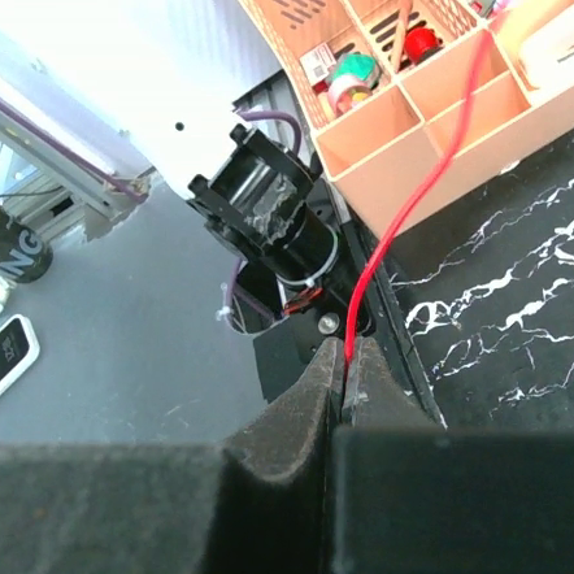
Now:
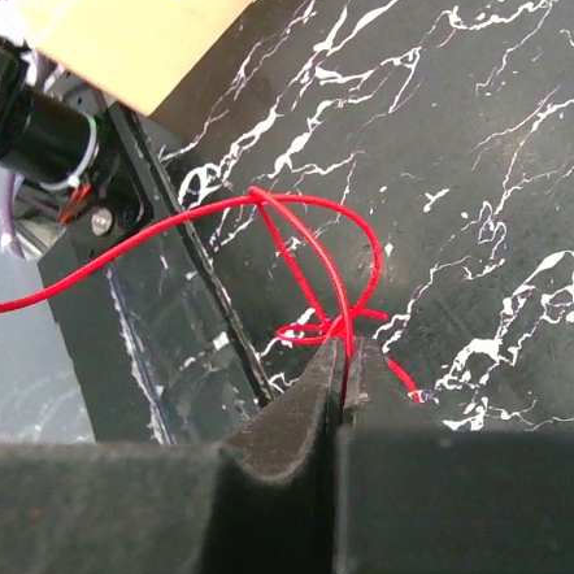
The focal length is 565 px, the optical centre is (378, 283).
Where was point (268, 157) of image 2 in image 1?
[499, 312]
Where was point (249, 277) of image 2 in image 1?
[469, 412]
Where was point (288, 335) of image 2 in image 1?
hidden
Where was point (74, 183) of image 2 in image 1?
[309, 284]
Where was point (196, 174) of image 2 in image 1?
[426, 307]
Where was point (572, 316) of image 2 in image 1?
out of view
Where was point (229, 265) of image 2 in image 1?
[449, 395]
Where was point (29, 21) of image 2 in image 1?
[329, 162]
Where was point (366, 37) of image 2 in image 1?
out of view
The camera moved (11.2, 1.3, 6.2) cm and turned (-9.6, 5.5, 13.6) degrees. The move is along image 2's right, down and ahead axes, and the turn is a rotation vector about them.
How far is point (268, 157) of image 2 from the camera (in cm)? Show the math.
Match in image 1: (499, 312)
Lens distortion: small
With the camera's turn undone = (499, 312) rotated by (9.6, -5.5, -13.6) degrees = (437, 195)
Shift in x = 437 - 268 = 169 px
Pixels from centre = 437 - 378 = 59 px
Depth = (focal length * move right - pixels from centre * move ahead) / shift = (565 * 11.2 - 59 * 6.2) / 169 = (6328 - 365.8) / 169 = 5962.2 / 169 = 35.3 cm
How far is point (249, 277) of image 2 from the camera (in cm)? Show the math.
Match in image 1: (469, 412)
Lens distortion: small
With the camera's turn undone = (469, 412) rotated by (9.6, -5.5, -13.6) degrees = (429, 297)
Shift in x = 429 - 249 = 180 px
Pixels from centre = 429 - 378 = 51 px
Depth = (focal length * move right - pixels from centre * move ahead) / shift = (565 * 11.2 - 51 * 6.2) / 180 = (6328 - 316.2) / 180 = 6011.8 / 180 = 33.4 cm
